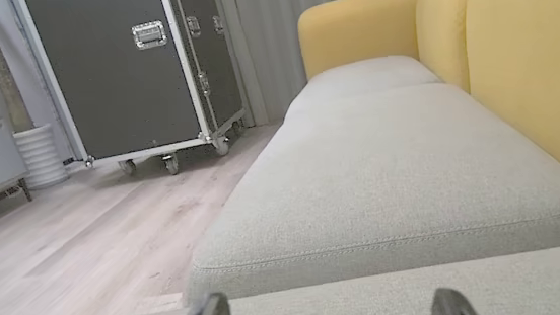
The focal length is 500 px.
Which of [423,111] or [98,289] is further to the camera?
[98,289]

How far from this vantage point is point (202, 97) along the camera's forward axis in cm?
274.4

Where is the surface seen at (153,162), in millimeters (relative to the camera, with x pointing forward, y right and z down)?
(3227, -773, 43)

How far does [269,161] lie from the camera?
3.335 feet

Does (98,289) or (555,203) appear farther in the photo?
(98,289)

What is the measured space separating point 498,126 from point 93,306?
1.148m

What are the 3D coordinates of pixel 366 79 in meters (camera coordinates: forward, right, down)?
(1.971, 0.329, -0.287)

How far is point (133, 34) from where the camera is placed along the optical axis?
2.636m

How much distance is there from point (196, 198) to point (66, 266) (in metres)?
0.635

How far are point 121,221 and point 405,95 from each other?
1354 mm

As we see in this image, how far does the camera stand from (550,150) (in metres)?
0.814

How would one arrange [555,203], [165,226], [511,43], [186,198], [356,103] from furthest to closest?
[186,198], [165,226], [356,103], [511,43], [555,203]

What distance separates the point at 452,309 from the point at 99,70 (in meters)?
2.801

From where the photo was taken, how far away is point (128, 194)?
2614 mm

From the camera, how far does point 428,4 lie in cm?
212.9

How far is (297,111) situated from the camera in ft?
5.700

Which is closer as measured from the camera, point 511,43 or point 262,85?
point 511,43

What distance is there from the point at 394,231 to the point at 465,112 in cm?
53.9

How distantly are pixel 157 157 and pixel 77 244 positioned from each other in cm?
128.4

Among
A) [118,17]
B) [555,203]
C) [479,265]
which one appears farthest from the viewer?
[118,17]

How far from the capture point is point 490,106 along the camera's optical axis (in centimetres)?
125.0

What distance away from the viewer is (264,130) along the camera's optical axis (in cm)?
343.0

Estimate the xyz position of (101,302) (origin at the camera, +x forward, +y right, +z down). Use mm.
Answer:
(1418, -508, 411)
